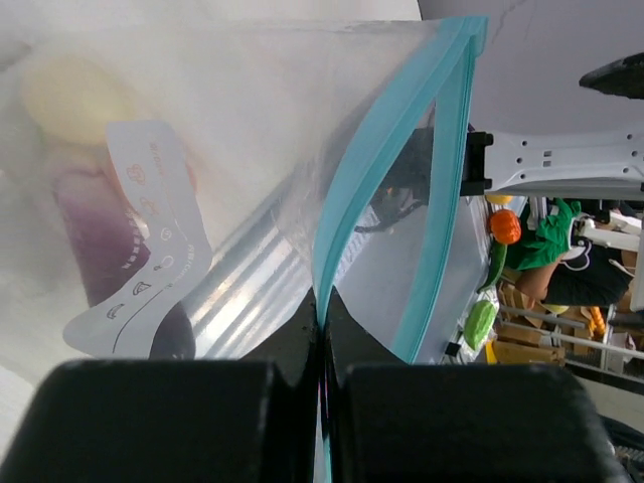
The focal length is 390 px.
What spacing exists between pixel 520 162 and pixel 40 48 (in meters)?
0.42

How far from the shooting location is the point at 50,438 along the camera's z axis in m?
0.03

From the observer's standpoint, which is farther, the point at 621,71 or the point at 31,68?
the point at 31,68

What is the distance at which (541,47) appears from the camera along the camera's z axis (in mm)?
598

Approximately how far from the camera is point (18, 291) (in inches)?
9.92

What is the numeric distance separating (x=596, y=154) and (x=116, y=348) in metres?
0.49

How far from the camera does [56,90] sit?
0.25 metres

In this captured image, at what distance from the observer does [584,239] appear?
1376 millimetres

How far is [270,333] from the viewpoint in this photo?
43.1 centimetres

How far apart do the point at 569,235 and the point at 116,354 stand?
141.2 cm

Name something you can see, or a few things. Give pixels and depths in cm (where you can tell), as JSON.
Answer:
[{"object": "white label", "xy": [151, 242], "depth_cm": 30.8}, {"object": "teal-blue zipper", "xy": [372, 171]}]

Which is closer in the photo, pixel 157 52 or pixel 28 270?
pixel 28 270

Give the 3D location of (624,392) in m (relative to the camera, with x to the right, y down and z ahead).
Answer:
(2.785, 1.383, 3.629)

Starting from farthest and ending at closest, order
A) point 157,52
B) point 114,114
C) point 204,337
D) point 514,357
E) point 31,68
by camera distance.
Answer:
point 514,357
point 204,337
point 157,52
point 114,114
point 31,68

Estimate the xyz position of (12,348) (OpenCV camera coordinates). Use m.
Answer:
(-0.204, 0.068, 0.254)

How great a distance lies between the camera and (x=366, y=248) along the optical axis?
546 mm

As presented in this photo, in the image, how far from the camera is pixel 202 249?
350mm

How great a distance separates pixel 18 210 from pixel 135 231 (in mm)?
72
